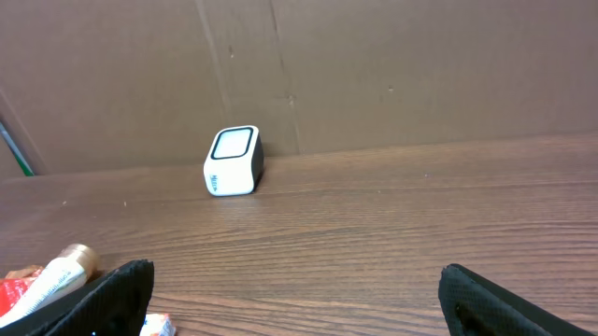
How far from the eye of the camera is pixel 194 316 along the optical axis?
12.46 inches

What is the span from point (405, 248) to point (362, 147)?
30.8cm

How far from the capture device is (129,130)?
0.749m

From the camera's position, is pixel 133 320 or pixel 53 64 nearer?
pixel 133 320

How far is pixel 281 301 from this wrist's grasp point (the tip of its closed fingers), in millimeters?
245

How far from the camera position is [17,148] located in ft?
2.925

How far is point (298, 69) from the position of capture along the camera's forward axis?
58.5 centimetres

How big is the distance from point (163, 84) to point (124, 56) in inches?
3.99

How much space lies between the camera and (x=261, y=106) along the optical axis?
635 mm

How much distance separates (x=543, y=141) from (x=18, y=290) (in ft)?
2.604

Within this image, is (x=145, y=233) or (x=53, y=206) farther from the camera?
(x=53, y=206)

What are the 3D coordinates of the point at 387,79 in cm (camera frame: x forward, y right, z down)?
(55.7, 16.8, -16.0)

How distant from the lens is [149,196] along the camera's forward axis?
1.977 ft

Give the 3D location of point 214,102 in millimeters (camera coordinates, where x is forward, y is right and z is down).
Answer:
(656, -177, -139)

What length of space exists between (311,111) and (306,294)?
38.8cm

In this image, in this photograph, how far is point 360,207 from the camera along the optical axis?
1.445 ft

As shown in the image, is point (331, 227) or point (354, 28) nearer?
point (331, 227)

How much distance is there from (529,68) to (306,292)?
0.511 m

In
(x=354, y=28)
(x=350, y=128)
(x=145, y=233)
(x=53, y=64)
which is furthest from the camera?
(x=53, y=64)

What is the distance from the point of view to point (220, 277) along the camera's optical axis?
0.361 m

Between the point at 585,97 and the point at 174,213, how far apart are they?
71.8cm

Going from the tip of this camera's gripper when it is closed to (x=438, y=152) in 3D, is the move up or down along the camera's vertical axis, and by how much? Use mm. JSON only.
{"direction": "up", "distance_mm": 60}

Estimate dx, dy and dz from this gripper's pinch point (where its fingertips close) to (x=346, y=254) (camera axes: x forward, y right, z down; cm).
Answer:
(26.4, 5.9, 6.9)

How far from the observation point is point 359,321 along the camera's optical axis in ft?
0.911

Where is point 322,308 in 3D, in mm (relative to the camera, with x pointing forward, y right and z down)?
(298, 26, 140)

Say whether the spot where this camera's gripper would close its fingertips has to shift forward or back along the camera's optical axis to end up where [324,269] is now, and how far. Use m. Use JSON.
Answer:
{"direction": "forward", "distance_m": 0.248}

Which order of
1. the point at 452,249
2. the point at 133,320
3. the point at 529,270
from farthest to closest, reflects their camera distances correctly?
the point at 452,249 > the point at 529,270 > the point at 133,320
